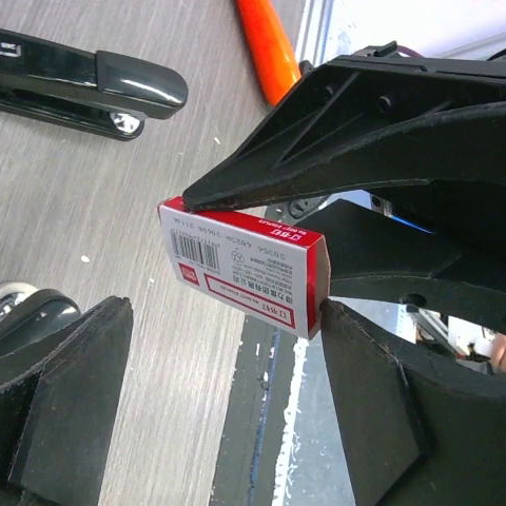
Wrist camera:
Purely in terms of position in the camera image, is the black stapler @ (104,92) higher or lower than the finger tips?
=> higher
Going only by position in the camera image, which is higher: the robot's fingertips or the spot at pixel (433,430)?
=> the robot's fingertips
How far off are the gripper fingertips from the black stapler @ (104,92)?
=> 16.5 centimeters
